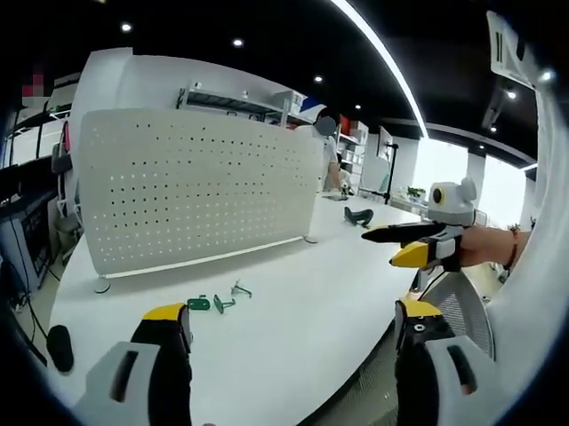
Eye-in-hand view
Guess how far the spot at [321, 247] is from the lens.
65.9 cm

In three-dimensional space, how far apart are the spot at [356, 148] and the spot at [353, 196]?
311.7 cm

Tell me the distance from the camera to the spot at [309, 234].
76.0 cm

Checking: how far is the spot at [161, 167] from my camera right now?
31.8 cm

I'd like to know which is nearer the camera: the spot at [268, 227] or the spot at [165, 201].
the spot at [165, 201]

